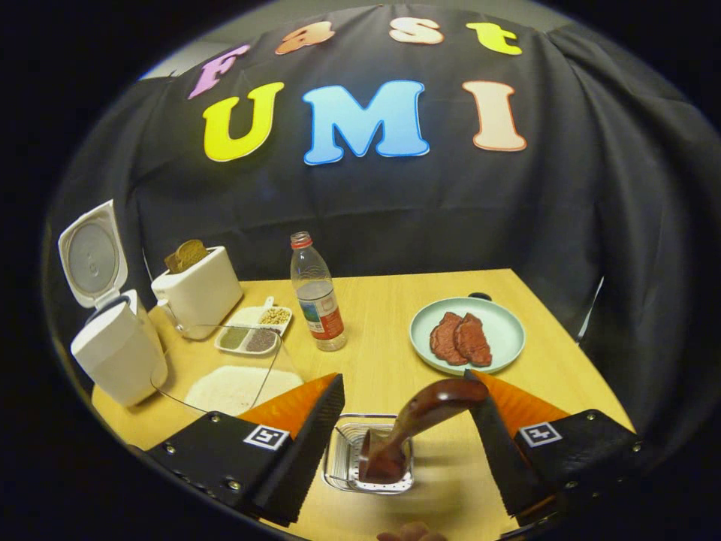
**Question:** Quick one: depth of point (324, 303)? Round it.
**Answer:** 36 cm.

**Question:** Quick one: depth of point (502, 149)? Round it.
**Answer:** 52 cm.

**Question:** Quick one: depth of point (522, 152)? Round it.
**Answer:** 51 cm.

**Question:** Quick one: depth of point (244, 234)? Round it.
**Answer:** 69 cm.

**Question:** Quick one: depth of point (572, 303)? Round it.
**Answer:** 59 cm.

